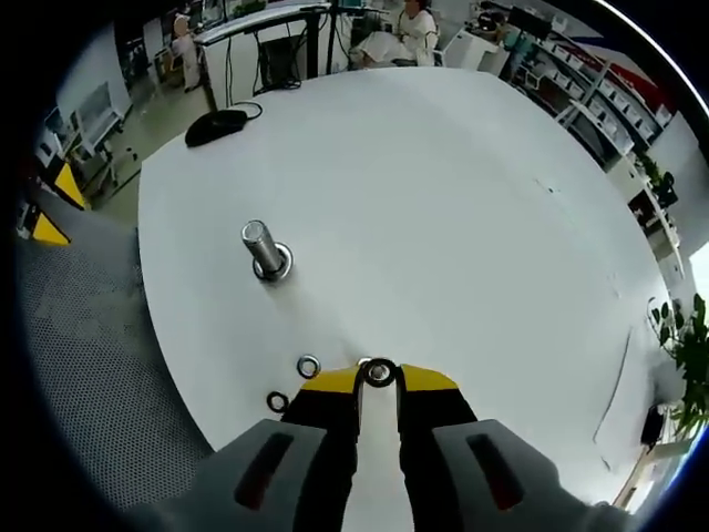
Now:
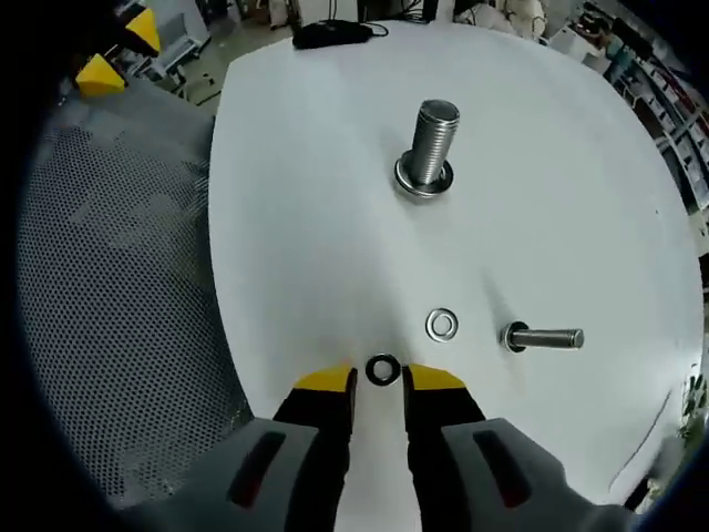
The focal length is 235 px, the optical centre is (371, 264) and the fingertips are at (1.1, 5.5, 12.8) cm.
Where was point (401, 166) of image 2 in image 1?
[256, 262]
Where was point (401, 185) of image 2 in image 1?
[259, 276]
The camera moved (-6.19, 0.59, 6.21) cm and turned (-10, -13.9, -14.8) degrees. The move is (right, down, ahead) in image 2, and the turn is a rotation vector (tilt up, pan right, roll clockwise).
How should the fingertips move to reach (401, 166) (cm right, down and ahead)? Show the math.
Match in image 1: (256, 262)
Lens distortion: too large to triangulate
Depth ≈ 13.4 cm
Right of the camera ≈ 1.8 cm
Down from the camera ≈ -6.0 cm
From the fingertips = (right, down, depth) − fingertips = (1.8, -6.0, 13.4) − (1.1, 5.5, 12.8) = (0.7, -11.5, 0.6) cm
Would closing now pinch that exact spot? no
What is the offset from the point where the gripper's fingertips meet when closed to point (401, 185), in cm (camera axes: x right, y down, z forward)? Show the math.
Match in image 1: (259, 276)
Lens distortion: too large to triangulate
Depth ≈ 13.5 cm
Right of the camera ≈ 1.8 cm
Down from the camera ≈ -4.7 cm
From the fingertips = (right, down, depth) − fingertips = (1.8, -4.7, 13.5) − (1.1, 5.5, 12.8) = (0.7, -10.2, 0.7) cm
Would closing now pinch that exact spot? no
